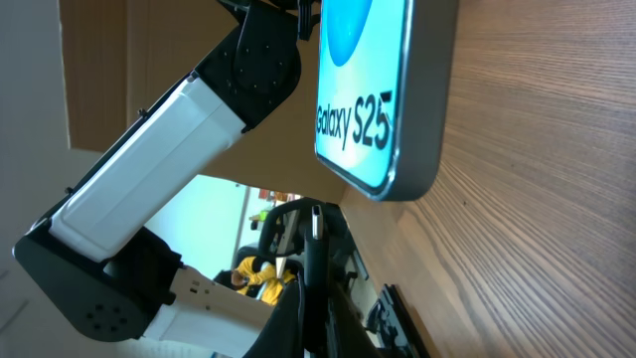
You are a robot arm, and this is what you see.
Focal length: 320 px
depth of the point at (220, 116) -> 24.4 centimetres
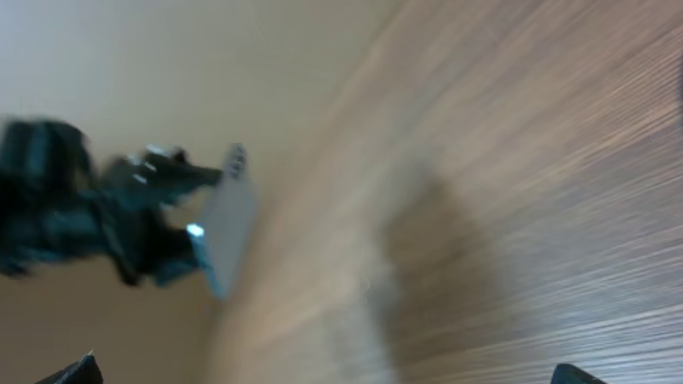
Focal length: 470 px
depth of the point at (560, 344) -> 22.1 centimetres
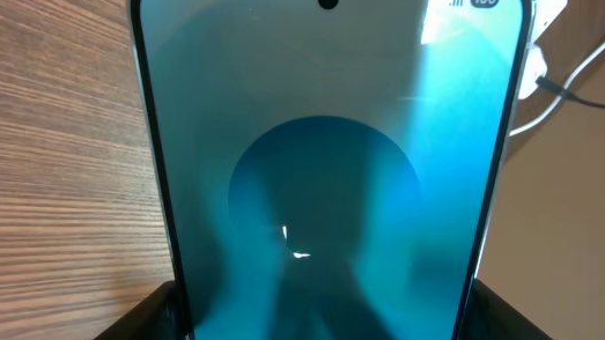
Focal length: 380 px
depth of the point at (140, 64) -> 7.0 centimetres
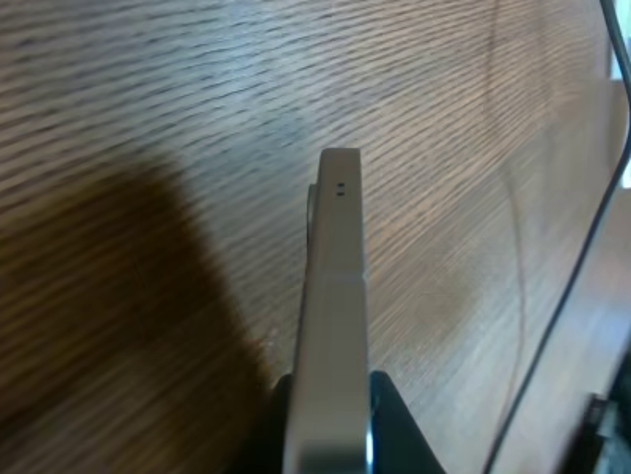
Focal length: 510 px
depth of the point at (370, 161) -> 15.1 centimetres
